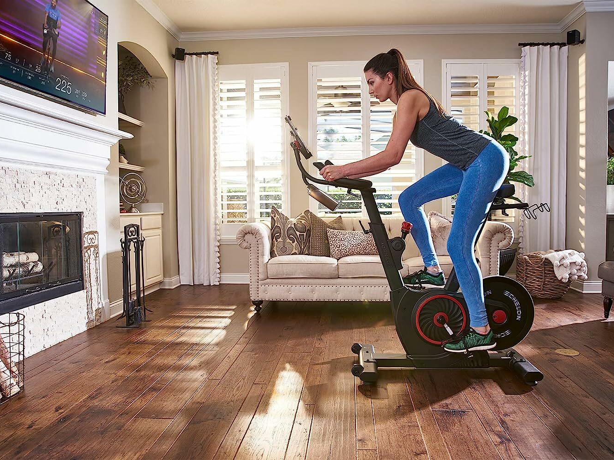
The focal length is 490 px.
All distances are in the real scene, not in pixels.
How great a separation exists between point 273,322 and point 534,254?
2.73 m

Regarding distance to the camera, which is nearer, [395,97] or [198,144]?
[395,97]

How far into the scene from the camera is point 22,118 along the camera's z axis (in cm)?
291

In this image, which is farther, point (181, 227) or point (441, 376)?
point (181, 227)

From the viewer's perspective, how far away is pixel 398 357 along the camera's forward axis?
259cm

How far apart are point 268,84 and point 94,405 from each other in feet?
13.9

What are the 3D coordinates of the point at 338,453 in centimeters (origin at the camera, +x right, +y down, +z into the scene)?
(11, 79, 173)

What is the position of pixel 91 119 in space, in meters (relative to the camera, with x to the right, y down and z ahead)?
(-1.65, -0.85, 3.80)

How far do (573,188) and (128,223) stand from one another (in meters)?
4.59

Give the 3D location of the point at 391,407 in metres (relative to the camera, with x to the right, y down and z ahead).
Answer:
(0.37, 0.78, 2.14)

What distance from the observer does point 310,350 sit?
9.97 ft

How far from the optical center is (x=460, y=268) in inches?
90.0

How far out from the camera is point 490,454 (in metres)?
1.69

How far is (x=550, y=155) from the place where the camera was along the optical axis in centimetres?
530

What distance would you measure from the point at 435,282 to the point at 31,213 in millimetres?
2496

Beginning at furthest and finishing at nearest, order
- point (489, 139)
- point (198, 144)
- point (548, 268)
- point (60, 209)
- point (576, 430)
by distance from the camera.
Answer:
point (198, 144), point (548, 268), point (60, 209), point (489, 139), point (576, 430)

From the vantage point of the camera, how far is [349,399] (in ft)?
7.34

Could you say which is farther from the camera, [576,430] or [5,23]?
[5,23]

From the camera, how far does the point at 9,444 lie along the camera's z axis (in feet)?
6.00

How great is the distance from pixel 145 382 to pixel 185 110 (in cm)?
384

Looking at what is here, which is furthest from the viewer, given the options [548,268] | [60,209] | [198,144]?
[198,144]

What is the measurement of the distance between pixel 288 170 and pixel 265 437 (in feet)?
13.3

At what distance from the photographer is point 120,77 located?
5195 millimetres
